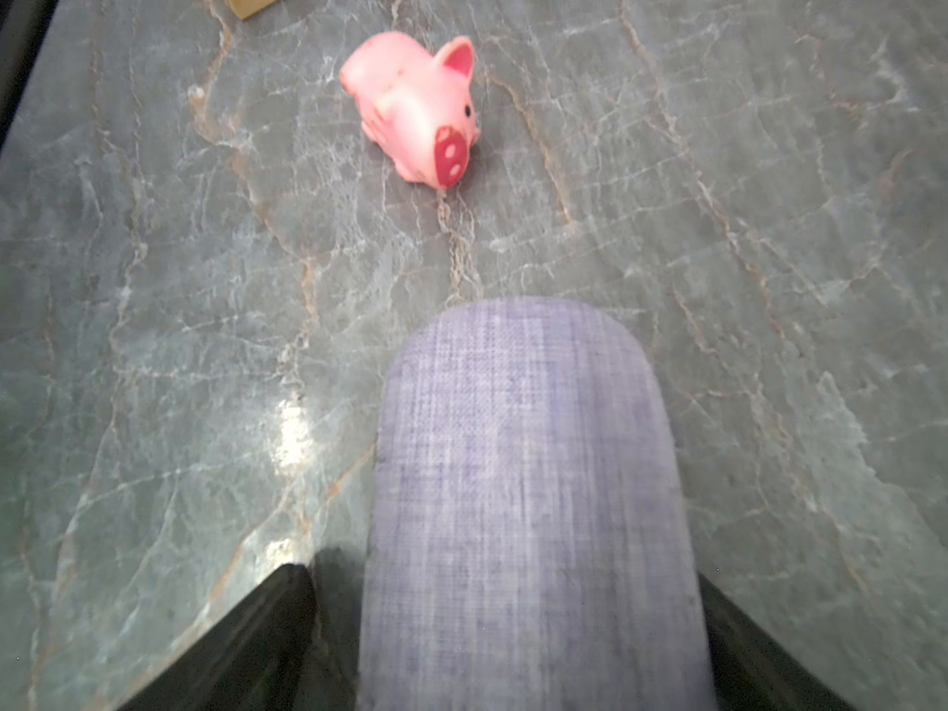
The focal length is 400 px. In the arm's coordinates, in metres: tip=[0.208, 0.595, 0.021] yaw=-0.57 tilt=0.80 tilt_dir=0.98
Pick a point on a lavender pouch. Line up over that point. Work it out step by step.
Lavender pouch: pixel (528, 468)
Spot straight below the gripper: (477, 579)
Error right in the picture ~ 0.009 m
Error up in the picture ~ 0.021 m
Picture right, in the arm's axes = (cos(yaw), sin(yaw)) = (cos(-0.57), sin(-0.57)) = (0.842, -0.540)
Picture up, in the arm's axes = (-sin(yaw), cos(yaw)) = (0.540, 0.842)
Move = error right * picture right + error up * picture up = 0.009 * (0.842, -0.540) + 0.021 * (0.540, 0.842) = (0.019, 0.013) m
Target = tip + move = (0.208, 0.595) + (0.019, 0.013) = (0.227, 0.608) m
Distance to move = sqrt(0.019**2 + 0.013**2) = 0.023 m
Lined up before moving (within 0.02 m)? 0.023 >= 0.02, so no
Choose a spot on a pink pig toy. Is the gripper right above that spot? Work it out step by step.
Pink pig toy: pixel (412, 104)
Spot straight below the gripper: (477, 579)
Error right in the picture ~ -0.017 m
Error up in the picture ~ 0.109 m
Picture right, in the arm's axes = (cos(yaw), sin(yaw)) = (cos(-0.57), sin(-0.57)) = (0.842, -0.540)
Picture up, in the arm's axes = (-sin(yaw), cos(yaw)) = (0.540, 0.842)
Move = error right * picture right + error up * picture up = -0.017 * (0.842, -0.540) + 0.109 * (0.540, 0.842) = (0.045, 0.101) m
Target = tip + move = (0.208, 0.595) + (0.045, 0.101) = (0.253, 0.696) m
Distance to move = sqrt(0.045**2 + 0.101**2) = 0.111 m
Lined up (within 0.02 m)? 0.111 >= 0.02, so no
